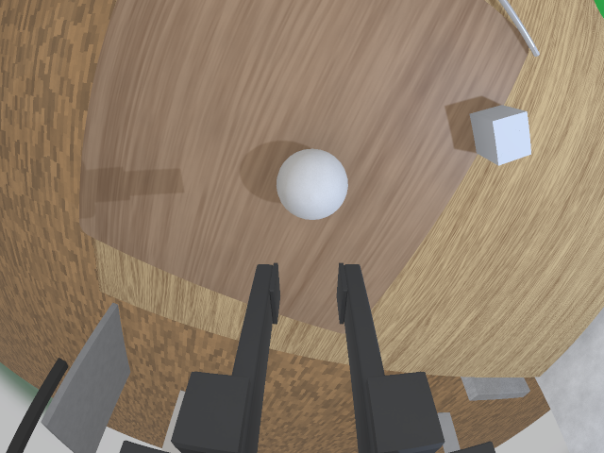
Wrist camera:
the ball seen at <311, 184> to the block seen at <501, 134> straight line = 0.162 metres.
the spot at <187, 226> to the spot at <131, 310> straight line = 1.593 metres.
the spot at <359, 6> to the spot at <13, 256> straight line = 2.474 metres.
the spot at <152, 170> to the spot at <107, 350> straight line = 1.737 metres.
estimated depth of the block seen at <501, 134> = 0.191 metres.
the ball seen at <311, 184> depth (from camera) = 0.202 metres.
